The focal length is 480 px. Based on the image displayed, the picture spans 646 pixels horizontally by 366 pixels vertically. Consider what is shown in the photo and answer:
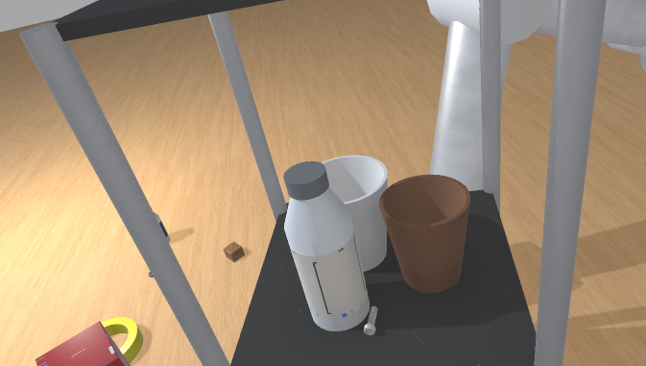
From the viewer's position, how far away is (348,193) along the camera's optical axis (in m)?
0.46

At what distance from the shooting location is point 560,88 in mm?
205

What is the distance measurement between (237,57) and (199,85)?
156.7cm

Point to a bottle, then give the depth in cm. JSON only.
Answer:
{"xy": [324, 249], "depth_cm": 33.6}

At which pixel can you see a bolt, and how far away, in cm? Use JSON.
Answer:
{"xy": [370, 322], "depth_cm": 37.3}

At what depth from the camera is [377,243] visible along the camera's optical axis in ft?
1.38

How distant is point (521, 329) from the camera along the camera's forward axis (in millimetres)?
346

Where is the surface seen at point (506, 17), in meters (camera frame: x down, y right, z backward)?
(-0.176, 0.196, -0.510)

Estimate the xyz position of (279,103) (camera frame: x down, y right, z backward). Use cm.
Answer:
(-26.2, -14.2, -159.1)

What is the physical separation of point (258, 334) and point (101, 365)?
20.4 centimetres

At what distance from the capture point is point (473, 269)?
407 mm

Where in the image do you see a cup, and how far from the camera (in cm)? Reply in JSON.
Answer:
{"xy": [427, 243], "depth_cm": 35.5}

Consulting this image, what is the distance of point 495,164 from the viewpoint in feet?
1.55

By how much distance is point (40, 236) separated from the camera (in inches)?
46.12

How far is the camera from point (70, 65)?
9.04 inches
